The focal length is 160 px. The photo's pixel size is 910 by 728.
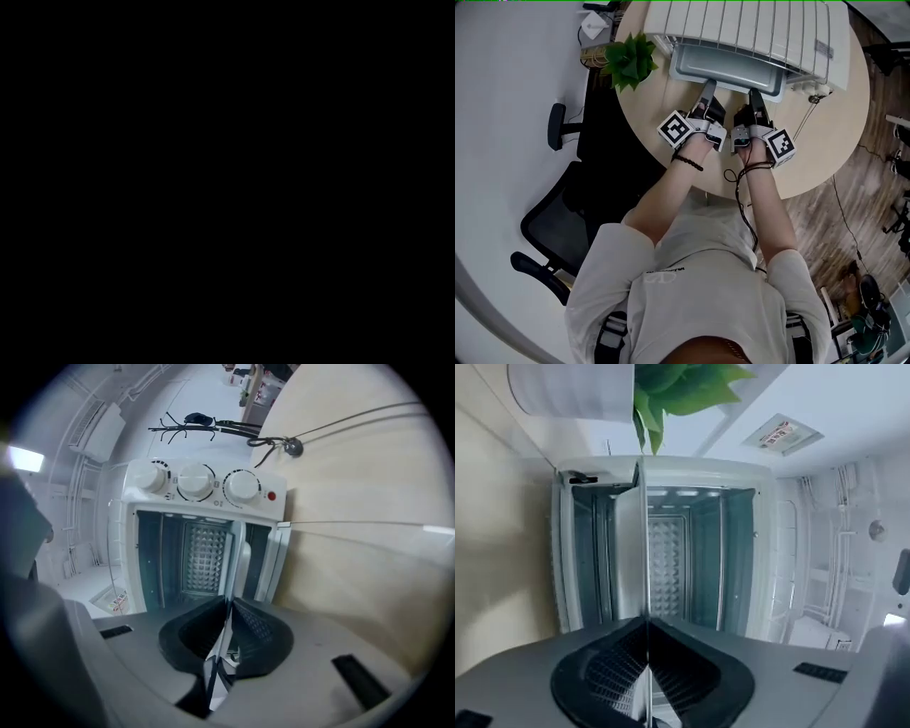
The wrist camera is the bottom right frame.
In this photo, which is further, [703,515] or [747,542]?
[703,515]

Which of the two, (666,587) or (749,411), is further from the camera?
(749,411)

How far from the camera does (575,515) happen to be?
15.9 cm

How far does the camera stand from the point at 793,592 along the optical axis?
6.931 feet

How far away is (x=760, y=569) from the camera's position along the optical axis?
0.21m

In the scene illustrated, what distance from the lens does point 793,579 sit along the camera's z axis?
2.09 m

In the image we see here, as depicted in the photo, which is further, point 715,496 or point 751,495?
point 715,496

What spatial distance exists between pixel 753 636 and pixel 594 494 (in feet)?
0.93

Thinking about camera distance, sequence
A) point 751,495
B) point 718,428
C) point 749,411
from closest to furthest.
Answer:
point 751,495, point 749,411, point 718,428

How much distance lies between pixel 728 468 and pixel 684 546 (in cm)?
27.3

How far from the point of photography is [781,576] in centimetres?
203.2

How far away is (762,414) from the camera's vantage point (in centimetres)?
80.4

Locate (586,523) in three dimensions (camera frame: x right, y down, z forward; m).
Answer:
(-0.123, -0.028, 0.186)

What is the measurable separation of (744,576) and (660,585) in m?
0.25

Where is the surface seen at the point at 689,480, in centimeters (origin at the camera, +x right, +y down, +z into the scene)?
(0.9, -7.2, 17.4)

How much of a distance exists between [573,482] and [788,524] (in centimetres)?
240.2

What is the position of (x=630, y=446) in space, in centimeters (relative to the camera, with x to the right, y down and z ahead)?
(-38.5, -79.6, 112.4)

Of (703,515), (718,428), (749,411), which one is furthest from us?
(718,428)

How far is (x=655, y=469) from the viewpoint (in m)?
0.15

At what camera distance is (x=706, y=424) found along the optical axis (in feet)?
3.25

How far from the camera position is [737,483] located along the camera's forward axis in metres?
0.19

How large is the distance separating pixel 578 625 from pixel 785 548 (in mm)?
2355

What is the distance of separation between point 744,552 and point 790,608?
8.226 feet
